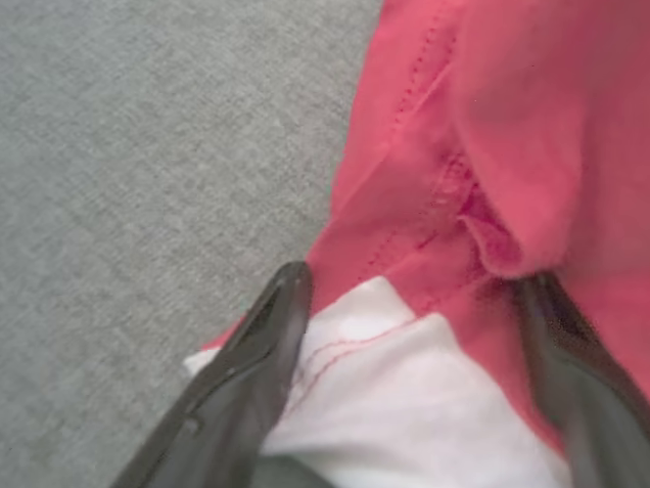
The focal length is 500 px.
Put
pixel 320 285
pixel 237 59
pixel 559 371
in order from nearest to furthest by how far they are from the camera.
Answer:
1. pixel 559 371
2. pixel 320 285
3. pixel 237 59

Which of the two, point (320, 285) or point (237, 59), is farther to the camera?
point (237, 59)

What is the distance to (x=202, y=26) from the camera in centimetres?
12.7

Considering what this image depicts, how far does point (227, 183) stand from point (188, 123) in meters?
0.02

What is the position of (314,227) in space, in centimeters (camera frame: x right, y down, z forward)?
(-0.2, -0.3, 10.1)

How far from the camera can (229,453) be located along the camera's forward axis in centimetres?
7.3

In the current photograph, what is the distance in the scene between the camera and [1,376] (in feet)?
0.30

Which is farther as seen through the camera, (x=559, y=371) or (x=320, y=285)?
(x=320, y=285)

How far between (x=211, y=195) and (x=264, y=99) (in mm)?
27

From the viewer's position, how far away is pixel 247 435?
7.8 centimetres

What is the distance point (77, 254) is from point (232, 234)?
0.03 metres

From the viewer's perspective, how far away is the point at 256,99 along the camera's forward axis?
0.12m

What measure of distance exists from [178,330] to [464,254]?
5.3cm

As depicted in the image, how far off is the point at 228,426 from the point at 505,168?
0.195 ft

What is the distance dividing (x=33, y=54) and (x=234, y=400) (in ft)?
0.31

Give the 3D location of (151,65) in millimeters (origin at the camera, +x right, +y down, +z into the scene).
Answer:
(-39, -41, 121)

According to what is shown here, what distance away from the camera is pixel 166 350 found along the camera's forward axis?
9.1 centimetres

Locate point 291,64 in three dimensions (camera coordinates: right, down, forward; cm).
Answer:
(-0.8, -4.2, 12.1)

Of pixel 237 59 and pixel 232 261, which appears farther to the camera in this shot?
pixel 237 59

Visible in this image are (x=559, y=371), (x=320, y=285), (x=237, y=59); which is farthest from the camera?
(x=237, y=59)

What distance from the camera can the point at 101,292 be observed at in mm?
96

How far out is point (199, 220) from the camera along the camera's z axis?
10.2cm

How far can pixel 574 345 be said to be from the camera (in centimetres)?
7.7
